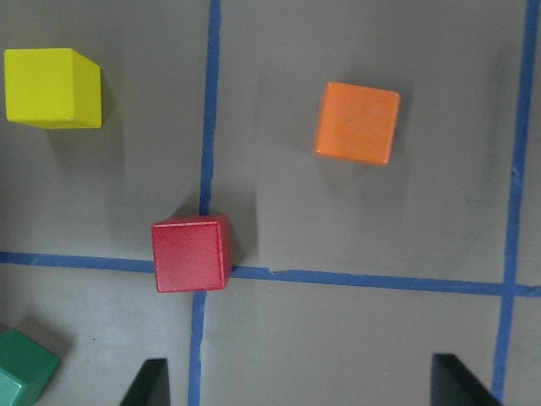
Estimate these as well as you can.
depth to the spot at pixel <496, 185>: 34.0 centimeters
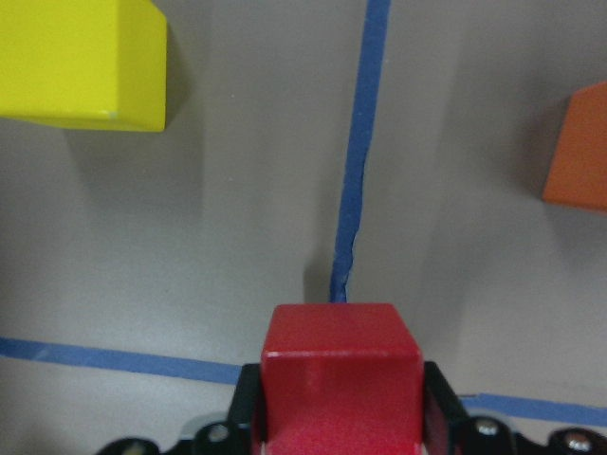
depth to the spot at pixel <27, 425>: 21.7 centimeters
